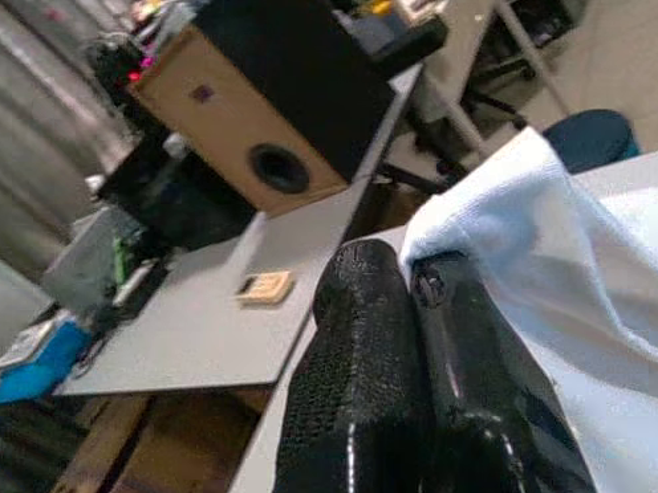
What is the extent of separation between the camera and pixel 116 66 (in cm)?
103.3

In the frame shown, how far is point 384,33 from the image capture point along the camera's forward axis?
106.1cm

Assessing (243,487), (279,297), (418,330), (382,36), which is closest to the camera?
(418,330)

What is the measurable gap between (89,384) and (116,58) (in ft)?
2.16

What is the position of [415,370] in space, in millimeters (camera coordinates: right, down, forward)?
(10, 15, 64)

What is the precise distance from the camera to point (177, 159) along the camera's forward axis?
3.284 ft

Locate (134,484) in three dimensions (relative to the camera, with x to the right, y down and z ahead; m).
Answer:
(-0.417, 0.511, 1.180)

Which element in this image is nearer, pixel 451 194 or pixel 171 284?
pixel 451 194

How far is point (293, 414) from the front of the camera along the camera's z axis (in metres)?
0.06

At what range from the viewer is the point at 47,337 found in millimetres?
1259

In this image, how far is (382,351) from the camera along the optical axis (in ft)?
0.21

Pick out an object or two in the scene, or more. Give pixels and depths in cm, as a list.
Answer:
- wooden speaker [260, 108]: 81.0 cm

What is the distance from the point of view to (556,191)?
0.09 m

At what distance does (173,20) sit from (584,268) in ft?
2.71

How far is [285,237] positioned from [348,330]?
2.812 ft

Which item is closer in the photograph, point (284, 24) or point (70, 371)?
point (284, 24)

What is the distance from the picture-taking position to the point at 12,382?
4.181ft

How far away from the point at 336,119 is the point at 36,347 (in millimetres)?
900
